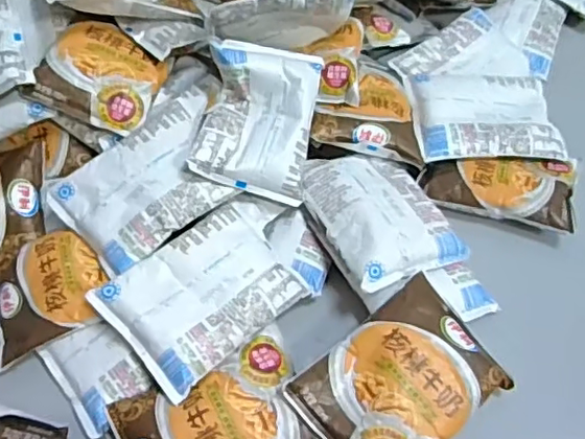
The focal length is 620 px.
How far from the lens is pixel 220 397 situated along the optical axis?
0.40 meters

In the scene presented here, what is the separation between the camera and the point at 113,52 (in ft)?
1.66

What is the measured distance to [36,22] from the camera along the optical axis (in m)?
0.52

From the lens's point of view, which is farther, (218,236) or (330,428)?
(218,236)

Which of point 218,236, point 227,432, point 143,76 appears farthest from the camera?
point 143,76

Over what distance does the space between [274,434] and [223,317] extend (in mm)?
85

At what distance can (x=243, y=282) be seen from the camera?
44.0 cm

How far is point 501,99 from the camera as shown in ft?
1.77

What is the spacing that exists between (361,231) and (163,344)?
16.0 cm

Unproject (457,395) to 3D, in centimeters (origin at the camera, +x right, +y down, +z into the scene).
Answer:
(10.6, 11.4, 39.9)

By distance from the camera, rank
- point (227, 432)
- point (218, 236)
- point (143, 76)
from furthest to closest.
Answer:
1. point (143, 76)
2. point (218, 236)
3. point (227, 432)

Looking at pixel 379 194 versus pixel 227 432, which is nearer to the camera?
pixel 227 432

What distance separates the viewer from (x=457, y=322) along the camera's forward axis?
0.43 meters

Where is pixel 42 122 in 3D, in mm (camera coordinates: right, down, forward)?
(-208, -80, 512)

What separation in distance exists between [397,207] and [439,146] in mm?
82

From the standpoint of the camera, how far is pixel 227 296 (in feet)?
1.42

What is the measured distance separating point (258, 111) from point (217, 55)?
0.05 meters

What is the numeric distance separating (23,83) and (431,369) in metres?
0.37

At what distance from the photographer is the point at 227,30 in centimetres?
48.7

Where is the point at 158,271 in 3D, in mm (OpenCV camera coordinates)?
(-95, 37, 438)

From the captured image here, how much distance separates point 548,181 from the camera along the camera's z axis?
50.4 cm

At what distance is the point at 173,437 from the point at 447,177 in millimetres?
293
